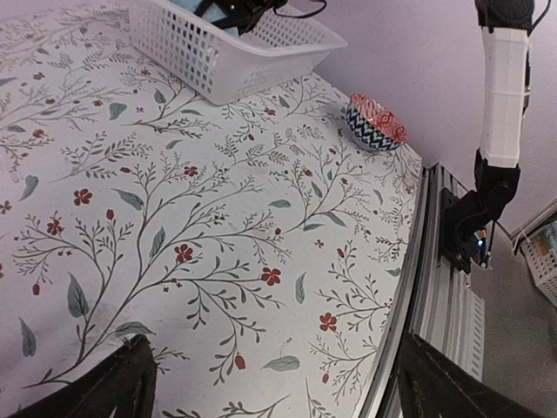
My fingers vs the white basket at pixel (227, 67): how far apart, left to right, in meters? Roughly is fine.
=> left: 0.05
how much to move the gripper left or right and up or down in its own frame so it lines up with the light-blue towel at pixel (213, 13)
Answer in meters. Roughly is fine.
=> left: 0.08, up: 0.17
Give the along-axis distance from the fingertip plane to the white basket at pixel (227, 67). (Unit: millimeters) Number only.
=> 272
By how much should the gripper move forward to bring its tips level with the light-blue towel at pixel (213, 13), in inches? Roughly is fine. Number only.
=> 13
